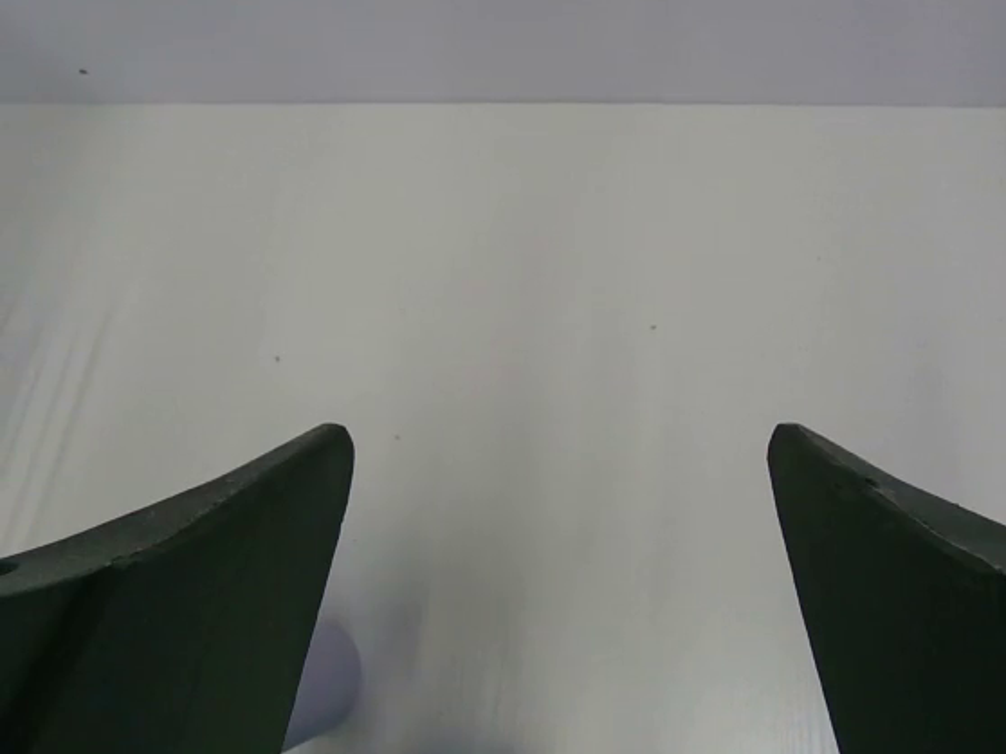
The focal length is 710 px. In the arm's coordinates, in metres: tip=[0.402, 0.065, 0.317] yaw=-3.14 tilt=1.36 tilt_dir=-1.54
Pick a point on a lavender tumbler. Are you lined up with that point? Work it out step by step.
Lavender tumbler: at (325, 689)
Where the gripper would land, going straight down: (618, 617)
Offset right in the picture ≈ -0.153 m
Offset up in the picture ≈ -0.041 m
Picture right, in the arm's axes = (cos(yaw), sin(yaw)) = (cos(-3.14), sin(-3.14)) = (-1.000, -0.002)
Picture up, in the arm's axes = (-sin(yaw), cos(yaw)) = (0.002, -1.000)
Move = offset right · picture right + offset up · picture up = -0.153 · (-1.000, -0.002) + (-0.041) · (0.002, -1.000) = (0.153, 0.041) m
New position = tip + move = (0.402, 0.065) + (0.153, 0.041) = (0.555, 0.106) m
Distance to move = √(0.153² + 0.041²) = 0.158 m
Lined up (within 0.02 m)? 0.158 ≥ 0.02, so no
